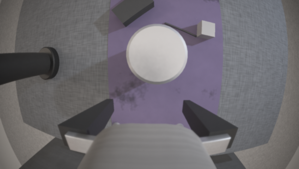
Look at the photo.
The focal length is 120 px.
**Question:** Seen from the camera, which is farther off, the can at pixel x=156, y=54 or the cube at pixel x=206, y=30? Return JSON.
**Answer:** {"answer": "cube"}

**Question:** Work out how far the block at pixel x=131, y=10 is from the camera's viewpoint. In meters, please. Return JSON.
**Answer:** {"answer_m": 0.205}

**Question:** checking depth order, the spot at pixel x=226, y=46 or the spot at pixel x=142, y=60 nearer the camera? Return JSON.
**Answer:** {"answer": "spot at pixel x=142, y=60"}

**Question:** How far away does the spot at pixel x=221, y=55 sit from the point where this was shot in meters? Return JSON.
**Answer:** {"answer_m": 0.237}

**Question:** Identify whichever of the spot at pixel x=181, y=38 and the spot at pixel x=111, y=81 lies farther from the camera. Return JSON.
**Answer:** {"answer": "spot at pixel x=111, y=81"}

**Question:** Depth of the spot at pixel x=85, y=8 from the viewer in meters? Return JSON.
**Answer:** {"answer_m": 0.231}

**Question:** Depth estimate for the spot at pixel x=236, y=103, please. In meters, please. Return JSON.
**Answer:** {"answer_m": 0.256}

